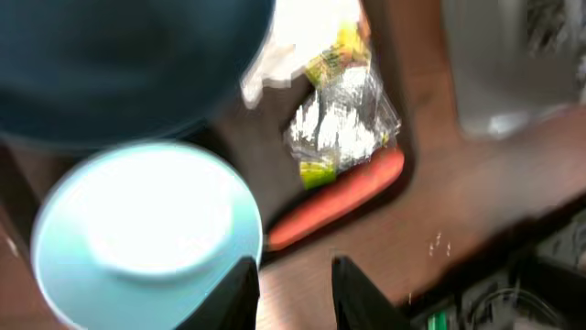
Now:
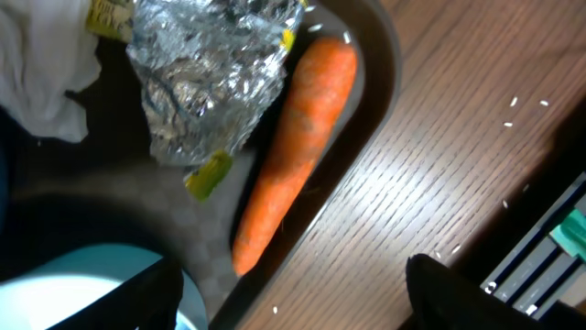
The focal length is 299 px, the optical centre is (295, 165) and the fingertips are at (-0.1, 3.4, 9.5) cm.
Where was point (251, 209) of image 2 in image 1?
[309, 205]
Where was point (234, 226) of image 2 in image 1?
[288, 209]
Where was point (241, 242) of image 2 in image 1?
[288, 221]
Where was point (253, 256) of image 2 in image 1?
[291, 233]
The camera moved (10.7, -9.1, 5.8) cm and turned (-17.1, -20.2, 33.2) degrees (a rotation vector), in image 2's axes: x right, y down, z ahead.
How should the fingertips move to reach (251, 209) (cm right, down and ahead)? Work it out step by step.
In image 1: (309, 205)
Lens distortion: small
With the camera's turn undone = (309, 205) rotated by (17.1, 20.2, -33.2) degrees = (412, 71)
Disparity in x = 412 - 251 = 161 px
Pixels from centre = 412 - 295 = 117 px
Depth = (focal length * move right - pixels from centre * move ahead) / disparity = (299 * 10.7 - 117 * 5.8) / 161 = (3199.3 - 678.6) / 161 = 2520.7 / 161 = 15.7 cm
Right of the camera = (x - centre x) * depth / focal length = (251 - 295) * 15.7 / 299 = -2.3 cm
Down from the camera = (y - centre y) * depth / focal length = (209 - 165) * 15.7 / 299 = 2.3 cm
Offset = (right, down, depth) - fingertips = (-2.3, 2.3, 15.7) - (-0.1, 3.4, 9.5) = (-2.2, -1.1, 6.2) cm
Between the fingers? no
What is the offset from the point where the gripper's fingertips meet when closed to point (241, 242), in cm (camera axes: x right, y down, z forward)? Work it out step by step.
In image 1: (288, 221)
Lens distortion: small
With the camera's turn undone = (288, 221) rotated by (17.1, 20.2, -33.2) degrees = (399, 99)
Disparity in x = 399 - 241 = 158 px
Pixels from centre = 399 - 295 = 104 px
Depth = (focal length * move right - pixels from centre * move ahead) / disparity = (299 * 10.7 - 104 * 5.8) / 158 = (3199.3 - 603.2) / 158 = 2596.1 / 158 = 16.4 cm
Right of the camera = (x - centre x) * depth / focal length = (241 - 295) * 16.4 / 299 = -3.0 cm
Down from the camera = (y - centre y) * depth / focal length = (242 - 165) * 16.4 / 299 = 4.2 cm
Offset = (right, down, depth) - fingertips = (-3.0, 4.2, 16.4) - (-0.1, 3.4, 9.5) = (-2.9, 0.8, 6.9) cm
Between the fingers? no
